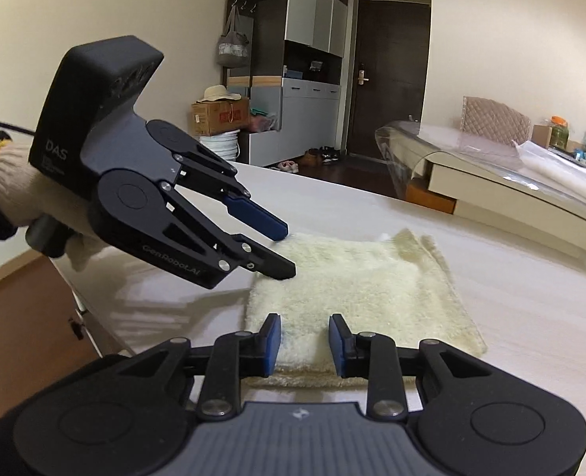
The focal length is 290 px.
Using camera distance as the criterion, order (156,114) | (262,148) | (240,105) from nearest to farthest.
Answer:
(156,114) → (240,105) → (262,148)

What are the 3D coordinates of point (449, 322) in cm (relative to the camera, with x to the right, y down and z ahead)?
(9.9, 5.3, 16.1)

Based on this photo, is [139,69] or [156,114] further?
[156,114]

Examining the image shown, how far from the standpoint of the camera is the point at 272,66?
7.313 feet

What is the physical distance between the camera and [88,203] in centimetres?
13.7

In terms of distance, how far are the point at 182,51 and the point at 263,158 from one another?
3.727ft

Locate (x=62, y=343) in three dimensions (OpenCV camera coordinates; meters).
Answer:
(-0.895, 0.385, 0.810)

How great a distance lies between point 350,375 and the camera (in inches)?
3.69

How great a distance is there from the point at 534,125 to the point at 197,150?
182.7 cm

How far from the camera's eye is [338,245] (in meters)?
0.250

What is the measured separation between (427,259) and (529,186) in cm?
22.7

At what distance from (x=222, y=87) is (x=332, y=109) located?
153.9 centimetres

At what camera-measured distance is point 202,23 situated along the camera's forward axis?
5.560 ft

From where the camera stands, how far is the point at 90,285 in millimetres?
204

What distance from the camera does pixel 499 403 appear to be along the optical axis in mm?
46

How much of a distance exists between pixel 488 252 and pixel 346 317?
0.237 meters

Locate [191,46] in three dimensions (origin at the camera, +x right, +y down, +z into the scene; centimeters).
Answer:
(-74.8, -141.1, 172.1)

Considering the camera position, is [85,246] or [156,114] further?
[156,114]

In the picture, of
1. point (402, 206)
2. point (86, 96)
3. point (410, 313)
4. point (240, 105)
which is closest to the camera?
point (86, 96)

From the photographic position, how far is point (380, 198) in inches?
16.58

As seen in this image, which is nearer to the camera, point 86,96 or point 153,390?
point 153,390

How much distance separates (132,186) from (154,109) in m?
1.966

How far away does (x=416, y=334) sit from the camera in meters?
0.153
